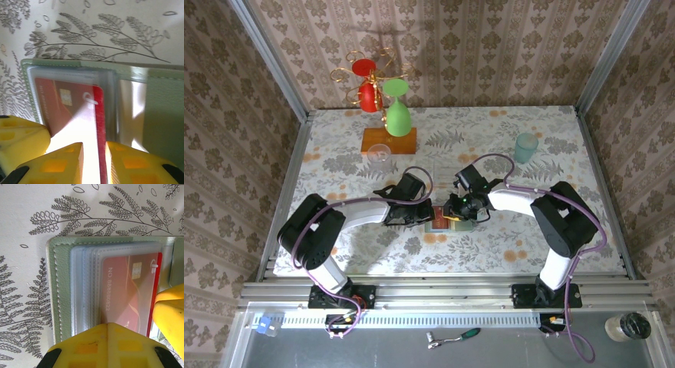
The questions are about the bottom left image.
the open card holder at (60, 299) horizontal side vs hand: left
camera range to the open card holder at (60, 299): 8.6 centimetres
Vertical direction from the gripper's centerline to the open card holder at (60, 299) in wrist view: up
